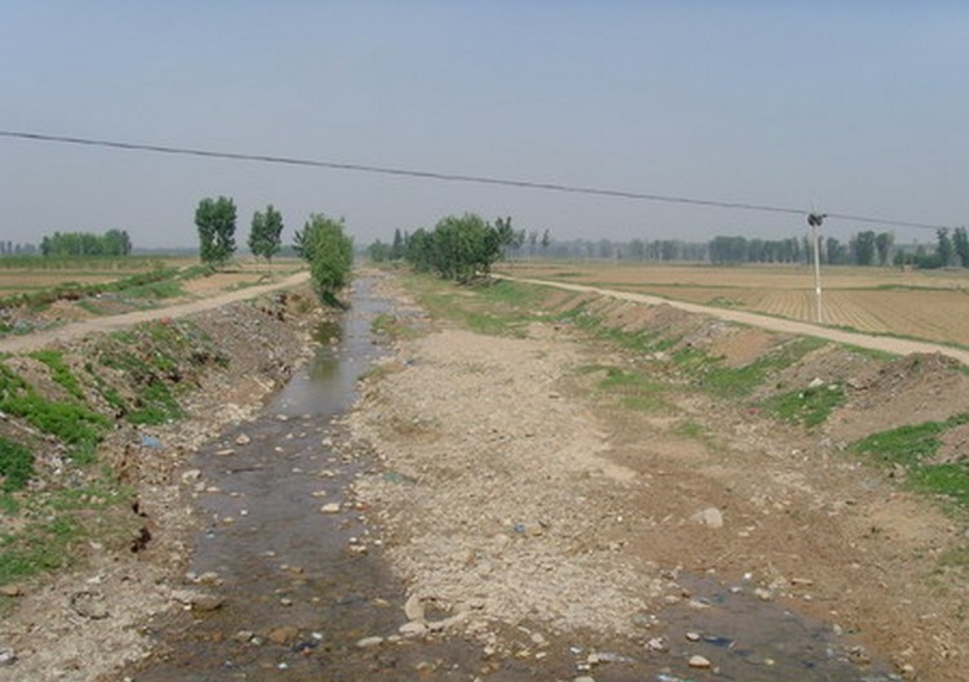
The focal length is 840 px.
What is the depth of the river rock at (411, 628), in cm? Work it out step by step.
Edges: (398, 630), (426, 627)
Physical size ~ 33.9 cm
Apparent size = sqrt((426 - 398)**2 + (630 - 627)**2) = 28 px
Distance from the camera = focal length * physical size / apparent size = 840 * 33.9 / 28 = 1017.0 cm
